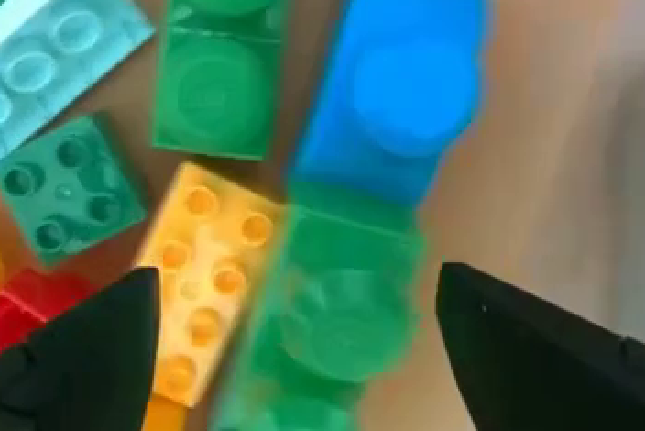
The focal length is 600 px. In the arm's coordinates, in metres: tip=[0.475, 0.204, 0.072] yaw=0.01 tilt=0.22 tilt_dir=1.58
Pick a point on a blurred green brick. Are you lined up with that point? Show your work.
Blurred green brick: at (319, 329)
Going straight down, the gripper lands at: (289, 260)
Error right in the image ≈ 0.006 m
Error up in the image ≈ -0.013 m
Image right, in the arm's axes = (cos(yaw), sin(yaw)) = (cos(0.01), sin(0.01)) = (1.000, 0.010)
Image up, in the arm's axes = (-sin(yaw), cos(yaw)) = (-0.010, 1.000)
Move = error right × image right + error up × image up = 0.006 × (1.000, 0.010) + (-0.013) × (-0.010, 1.000) = (0.006, -0.013) m
New position = tip + move = (0.475, 0.204) + (0.006, -0.013) = (0.481, 0.191) m
Length of the move = √(0.006² + (-0.013)²) = 0.014 m
Lined up (within 0.02 m)? 0.014 < 0.02, so yes
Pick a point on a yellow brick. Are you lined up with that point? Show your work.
Yellow brick: at (202, 276)
Going straight down, the gripper lands at: (289, 260)
Error right in the image ≈ -0.021 m
Error up in the image ≈ -0.013 m
Image right, in the arm's axes = (cos(yaw), sin(yaw)) = (cos(0.01), sin(0.01)) = (1.000, 0.010)
Image up, in the arm's axes = (-sin(yaw), cos(yaw)) = (-0.010, 1.000)
Move = error right × image right + error up × image up = -0.021 × (1.000, 0.010) + (-0.013) × (-0.010, 1.000) = (-0.021, -0.013) m
New position = tip + move = (0.475, 0.204) + (-0.021, -0.013) = (0.454, 0.191) m
Length of the move = √((-0.021)² + (-0.013)²) = 0.025 m
Lined up (within 0.02 m)? 0.025 ≥ 0.02, so no
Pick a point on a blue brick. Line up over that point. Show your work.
Blue brick: at (393, 72)
Going straight down, the gripper lands at: (289, 260)
Error right in the image ≈ 0.019 m
Error up in the image ≈ 0.039 m
Image right, in the arm's axes = (cos(yaw), sin(yaw)) = (cos(0.01), sin(0.01)) = (1.000, 0.010)
Image up, in the arm's axes = (-sin(yaw), cos(yaw)) = (-0.010, 1.000)
Move = error right × image right + error up × image up = 0.019 × (1.000, 0.010) + 0.039 × (-0.010, 1.000) = (0.019, 0.039) m
New position = tip + move = (0.475, 0.204) + (0.019, 0.039) = (0.494, 0.243) m
Length of the move = √(0.019² + 0.039²) = 0.043 m
Lined up before moving (within 0.02 m)? 0.043 ≥ 0.02, so no
